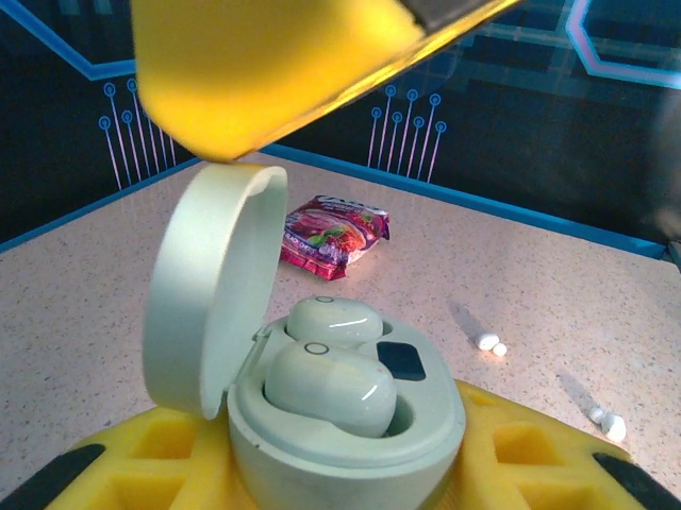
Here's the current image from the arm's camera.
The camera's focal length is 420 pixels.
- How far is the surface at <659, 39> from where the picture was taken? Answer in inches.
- Approximately 19.7 in.
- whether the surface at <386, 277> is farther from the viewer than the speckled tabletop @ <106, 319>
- Yes.
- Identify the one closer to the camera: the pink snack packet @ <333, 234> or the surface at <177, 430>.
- The surface at <177, 430>.
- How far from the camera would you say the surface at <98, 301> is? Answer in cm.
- Approximately 38.6 cm.
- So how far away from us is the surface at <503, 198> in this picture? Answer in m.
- Approximately 0.671 m.
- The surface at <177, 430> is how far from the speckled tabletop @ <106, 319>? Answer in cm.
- Approximately 35.3 cm.
